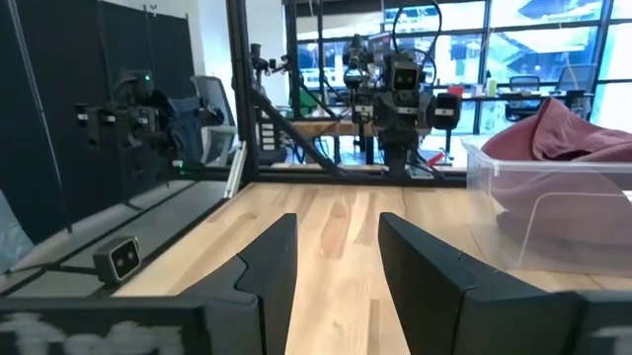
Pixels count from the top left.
the surface at [118, 99] camera distance (feet) = 2.4
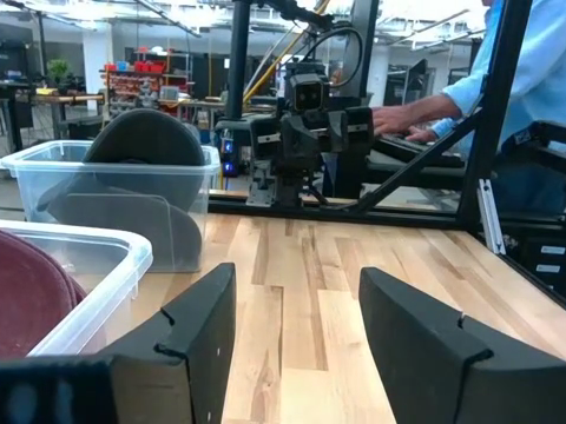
the surface at [17, 322] camera distance (feet) = 0.8
